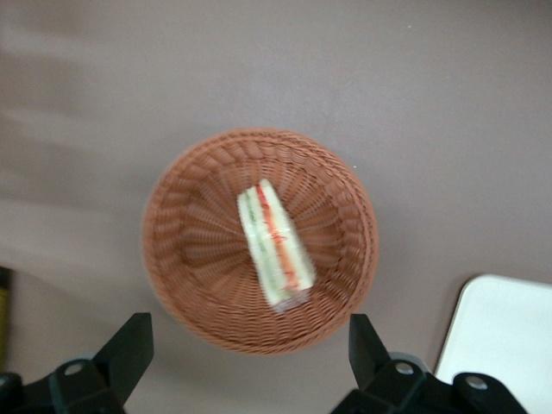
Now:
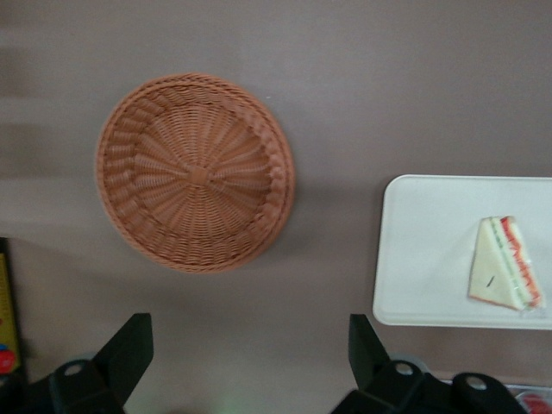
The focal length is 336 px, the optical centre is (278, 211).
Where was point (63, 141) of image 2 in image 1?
[106, 172]
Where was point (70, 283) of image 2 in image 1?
[77, 332]
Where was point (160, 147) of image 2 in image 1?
[221, 200]
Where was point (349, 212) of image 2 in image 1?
[418, 304]
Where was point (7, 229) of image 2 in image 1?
[15, 260]
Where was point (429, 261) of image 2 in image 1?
[495, 372]
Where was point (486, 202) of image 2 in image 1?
out of view
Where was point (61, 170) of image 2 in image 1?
[97, 204]
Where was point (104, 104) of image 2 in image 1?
[164, 141]
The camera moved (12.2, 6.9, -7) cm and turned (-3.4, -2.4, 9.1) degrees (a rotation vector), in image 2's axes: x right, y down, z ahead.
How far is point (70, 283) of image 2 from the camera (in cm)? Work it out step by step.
Match in image 1: (77, 332)
Lens distortion: small
Without the rotation = (77, 332) rotated by (3.4, 2.4, -9.1) degrees = (119, 335)
Disparity in y = 335 - 283 = 52 px
Pixels from centre = 335 - 211 = 124 px
Depth = (focal length * move down - pixels from centre * move ahead) / disparity = (336 * 6.9 - 124 * (-7)) / 52 = (2318.4 - (-868)) / 52 = 3186.4 / 52 = 61.3 cm
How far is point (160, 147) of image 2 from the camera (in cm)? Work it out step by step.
Match in image 1: (221, 200)
Lens distortion: small
Without the rotation = (221, 200) rotated by (3.4, 2.4, -9.1) degrees = (233, 188)
Disparity in x = 233 - 160 = 73 px
Pixels from centre = 233 - 278 = -45 px
Depth = (focal length * move right - pixels from centre * move ahead) / disparity = (336 * 12.2 - (-45) * (-7)) / 73 = (4099.2 - 315) / 73 = 3784.2 / 73 = 51.8 cm
